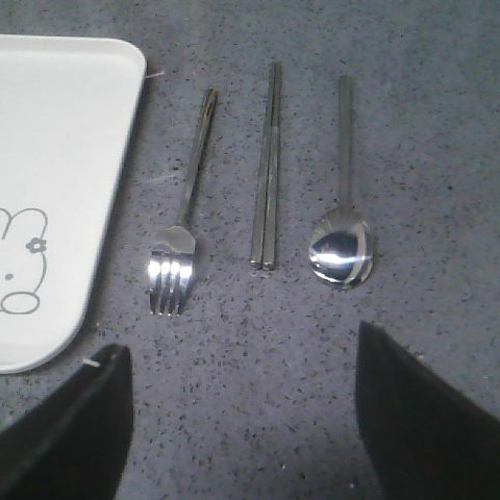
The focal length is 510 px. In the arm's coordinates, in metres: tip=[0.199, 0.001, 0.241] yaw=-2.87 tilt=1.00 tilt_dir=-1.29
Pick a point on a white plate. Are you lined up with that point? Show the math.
White plate: at (19, 124)
Where the gripper would land, going straight down: (260, 496)
Gap right in the image ≈ -0.158 m
Gap up in the image ≈ 0.235 m
Image right, in the arm's axes = (cos(yaw), sin(yaw)) = (cos(-2.87), sin(-2.87)) = (-0.963, -0.268)
Image up, in the arm's axes = (-sin(yaw), cos(yaw)) = (0.268, -0.963)
Move = gap right × image right + gap up × image up = -0.158 × (-0.963, -0.268) + 0.235 × (0.268, -0.963) = (0.215, -0.184) m
Target = tip + move = (0.199, 0.001) + (0.215, -0.184) = (0.414, -0.183) m
Distance to move = √(0.215² + (-0.184)²) = 0.283 m
Lined up (within 0.02 m)? 0.283 ≥ 0.02, so no
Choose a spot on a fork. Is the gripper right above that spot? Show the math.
Fork: at (172, 257)
Where the gripper would land, going straight down: (260, 496)
Gap right in the image ≈ -0.045 m
Gap up in the image ≈ 0.122 m
Image right, in the arm's axes = (cos(yaw), sin(yaw)) = (cos(-2.87), sin(-2.87)) = (-0.963, -0.268)
Image up, in the arm's axes = (-sin(yaw), cos(yaw)) = (0.268, -0.963)
Move = gap right × image right + gap up × image up = -0.045 × (-0.963, -0.268) + 0.122 × (0.268, -0.963) = (0.076, -0.105) m
Target = tip + move = (0.199, 0.001) + (0.076, -0.105) = (0.275, -0.104) m
Distance to move = √(0.076² + (-0.105)²) = 0.130 m
Lined up (within 0.02 m)? 0.130 ≥ 0.02, so no
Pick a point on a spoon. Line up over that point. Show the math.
Spoon: at (341, 250)
Where the gripper would land, going straight down: (260, 496)
Gap right in the image ≈ 0.052 m
Gap up in the image ≈ 0.126 m
Image right, in the arm's axes = (cos(yaw), sin(yaw)) = (cos(-2.87), sin(-2.87)) = (-0.963, -0.268)
Image up, in the arm's axes = (-sin(yaw), cos(yaw)) = (0.268, -0.963)
Move = gap right × image right + gap up × image up = 0.052 × (-0.963, -0.268) + 0.126 × (0.268, -0.963) = (-0.016, -0.135) m
Target = tip + move = (0.199, 0.001) + (-0.016, -0.135) = (0.183, -0.134) m
Distance to move = √((-0.016)² + (-0.135)²) = 0.136 m
Lined up already (within 0.02 m)? 0.136 ≥ 0.02, so no
